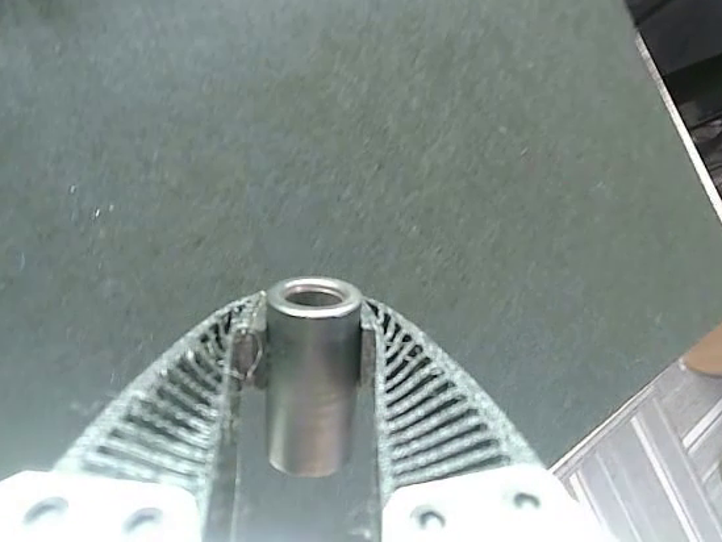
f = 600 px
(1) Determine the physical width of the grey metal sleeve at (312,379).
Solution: It's about 2.0 centimeters across.
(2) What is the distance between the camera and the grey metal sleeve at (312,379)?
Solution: I'd say 12.3 centimeters.
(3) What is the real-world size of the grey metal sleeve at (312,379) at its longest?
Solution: It measures roughly 4.3 centimeters.
